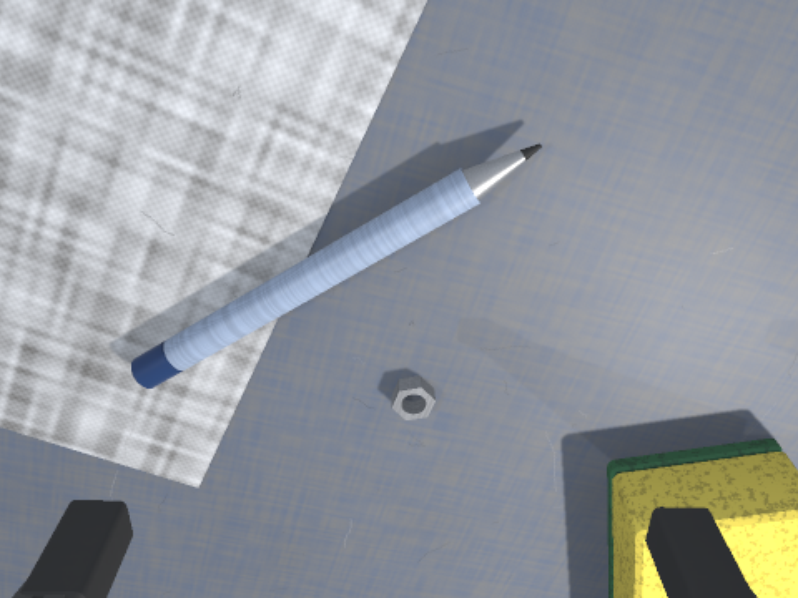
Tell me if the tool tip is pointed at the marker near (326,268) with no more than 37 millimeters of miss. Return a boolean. True
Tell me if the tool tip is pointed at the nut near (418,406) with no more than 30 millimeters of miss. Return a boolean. False
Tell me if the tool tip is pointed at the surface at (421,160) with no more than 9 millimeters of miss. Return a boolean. False
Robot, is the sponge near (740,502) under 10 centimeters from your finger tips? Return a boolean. False
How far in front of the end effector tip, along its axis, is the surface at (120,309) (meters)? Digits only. 0.115
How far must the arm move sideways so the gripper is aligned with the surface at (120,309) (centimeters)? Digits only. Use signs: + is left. 8.5
